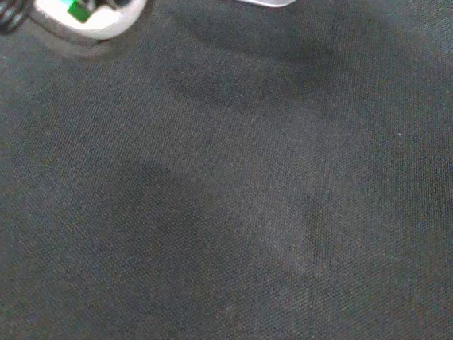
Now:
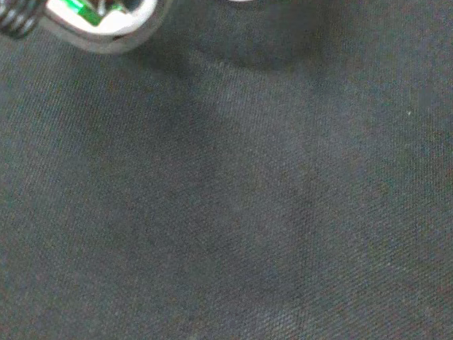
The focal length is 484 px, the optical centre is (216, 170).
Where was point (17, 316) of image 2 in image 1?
[90, 288]
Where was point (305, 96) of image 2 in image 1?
[314, 120]
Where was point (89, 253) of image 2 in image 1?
[145, 241]
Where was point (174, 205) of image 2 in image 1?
[211, 205]
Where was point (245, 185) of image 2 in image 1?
[268, 190]
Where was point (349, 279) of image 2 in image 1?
[352, 265]
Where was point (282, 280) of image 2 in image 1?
[299, 265]
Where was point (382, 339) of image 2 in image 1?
[379, 312]
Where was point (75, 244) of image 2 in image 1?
[134, 233]
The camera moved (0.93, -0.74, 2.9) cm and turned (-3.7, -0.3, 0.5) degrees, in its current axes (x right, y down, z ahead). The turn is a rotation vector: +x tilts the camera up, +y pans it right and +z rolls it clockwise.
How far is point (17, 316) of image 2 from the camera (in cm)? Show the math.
In image 1: (90, 288)
Lens distortion: small
Corrected for the turn = (90, 288) rotated by (3.7, 0.3, -0.5) degrees = (95, 256)
Disparity in x = 95 - 17 = 78 px
Pixels from centre = 95 - 216 = -121 px
Depth = (focal length * move right - pixels from centre * move ahead) / disparity = (484 * 0.93 - (-121) * 2.9) / 78 = (450.12 - (-350.9)) / 78 = 801.02 / 78 = 10.3 cm
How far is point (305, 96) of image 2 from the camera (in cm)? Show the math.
In image 1: (314, 120)
Lens distortion: small
Corrected for the turn = (314, 120) rotated by (3.7, 0.3, -0.5) degrees = (317, 87)
Disparity in x = 317 - 305 = 12 px
Pixels from centre = 317 - 216 = 101 px
Depth = (focal length * move right - pixels from centre * move ahead) / disparity = (484 * 0.93 - 101 * 2.9) / 12 = (450.12 - 292.9) / 12 = 157.22 / 12 = 13.1 cm
